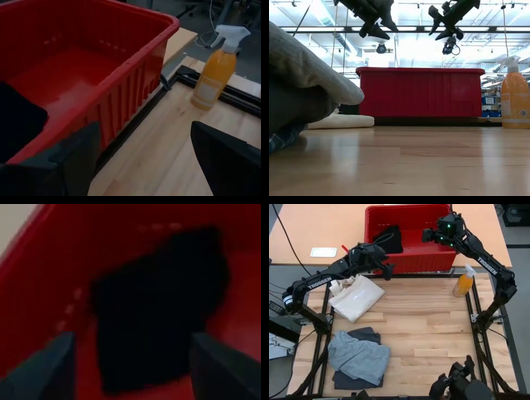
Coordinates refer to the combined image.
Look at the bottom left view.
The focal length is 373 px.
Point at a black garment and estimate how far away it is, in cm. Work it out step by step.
Pixel: (158, 307)
Opposite edges: (96, 324), (224, 296)
Span in pixels = sqrt((224 - 96)^2 + (324 - 296)^2) = 131 px
Physical span: about 18.7 cm
Depth = focal length * physical span / span in pixels = 373 * 18.7 / 131 = 53.2 cm
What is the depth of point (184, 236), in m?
0.556
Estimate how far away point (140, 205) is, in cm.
56.9
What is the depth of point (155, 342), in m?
0.500
